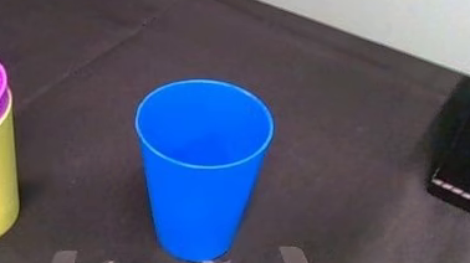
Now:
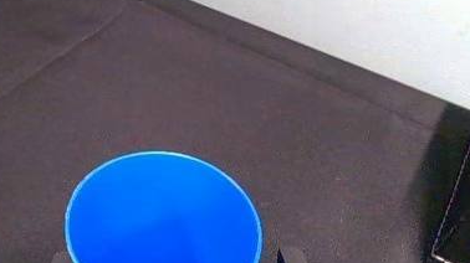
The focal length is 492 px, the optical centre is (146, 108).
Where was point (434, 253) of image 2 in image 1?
[434, 178]
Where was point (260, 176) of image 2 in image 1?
[294, 125]
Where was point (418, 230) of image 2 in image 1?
[425, 167]
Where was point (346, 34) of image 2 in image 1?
[386, 30]
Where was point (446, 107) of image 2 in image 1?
[462, 79]
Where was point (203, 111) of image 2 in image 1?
[248, 77]
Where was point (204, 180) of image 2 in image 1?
[245, 93]
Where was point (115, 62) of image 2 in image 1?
[175, 41]
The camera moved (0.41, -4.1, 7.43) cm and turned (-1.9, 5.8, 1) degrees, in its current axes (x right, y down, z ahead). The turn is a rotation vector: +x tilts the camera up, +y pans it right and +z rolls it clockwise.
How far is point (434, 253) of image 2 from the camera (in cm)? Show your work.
In image 1: (434, 178)
Lens distortion: small
Corrected for the turn = (434, 178) rotated by (1.9, -5.8, -1) degrees = (371, 154)
Shift in y = 154 − 253 = -99 px
Pixels from centre = 154 − 108 = 46 px
Depth = (focal length × move down − pixels from centre × move ahead) ÷ shift = (492 × (-4.1) − 46 × 7.43) ÷ (-99) = (-2017.2 − 341.78) ÷ (-99) = -2358.98 ÷ (-99) = 23.8 cm
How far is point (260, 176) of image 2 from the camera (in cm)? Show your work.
In image 1: (294, 125)
Lens distortion: small
Corrected for the turn = (294, 125) rotated by (1.9, -5.8, -1) degrees = (241, 106)
Shift in y = 106 − 176 = -70 px
Pixels from centre = 106 − 108 = -2 px
Depth = (focal length × move down − pixels from centre × move ahead) ÷ shift = (492 × (-4.1) − (-2) × 7.43) ÷ (-70) = (-2017.2 − (-14.86)) ÷ (-70) = -2002.34 ÷ (-70) = 28.6 cm
